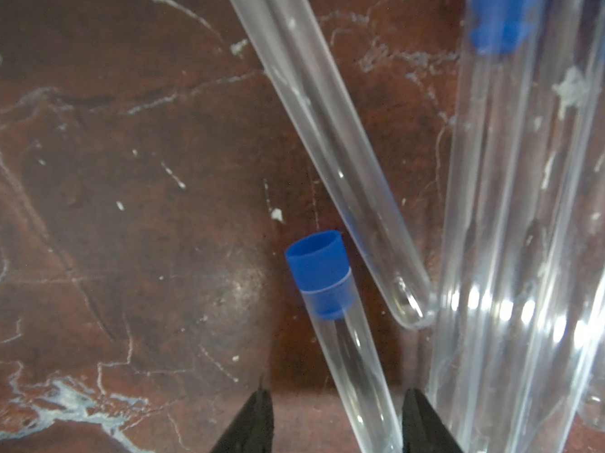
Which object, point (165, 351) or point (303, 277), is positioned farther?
point (165, 351)

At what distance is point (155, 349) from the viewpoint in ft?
0.346

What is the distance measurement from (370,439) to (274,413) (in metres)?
0.036

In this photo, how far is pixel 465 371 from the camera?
0.307 feet

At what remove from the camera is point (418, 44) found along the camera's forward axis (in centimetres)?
7.2

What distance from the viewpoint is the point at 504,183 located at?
0.249 feet

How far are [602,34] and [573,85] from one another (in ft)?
0.035

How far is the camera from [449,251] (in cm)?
8.4

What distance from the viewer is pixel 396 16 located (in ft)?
0.233

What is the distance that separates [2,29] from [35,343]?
86 millimetres

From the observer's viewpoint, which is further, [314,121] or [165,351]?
[165,351]

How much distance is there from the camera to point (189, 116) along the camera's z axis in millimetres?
83

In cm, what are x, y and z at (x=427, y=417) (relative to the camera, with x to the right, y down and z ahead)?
(3.2, 4.6, 7.4)

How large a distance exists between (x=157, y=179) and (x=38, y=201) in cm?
3.5

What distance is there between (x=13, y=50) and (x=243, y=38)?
5.7cm

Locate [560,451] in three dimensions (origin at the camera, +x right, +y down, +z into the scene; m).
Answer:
(0.095, 0.078, 0.101)

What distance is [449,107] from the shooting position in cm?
7.5

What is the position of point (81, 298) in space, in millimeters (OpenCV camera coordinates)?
(-67, 21, 102)

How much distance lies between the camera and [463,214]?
0.261 ft

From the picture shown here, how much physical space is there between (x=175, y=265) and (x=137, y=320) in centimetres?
2.3

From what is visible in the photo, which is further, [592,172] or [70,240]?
[70,240]
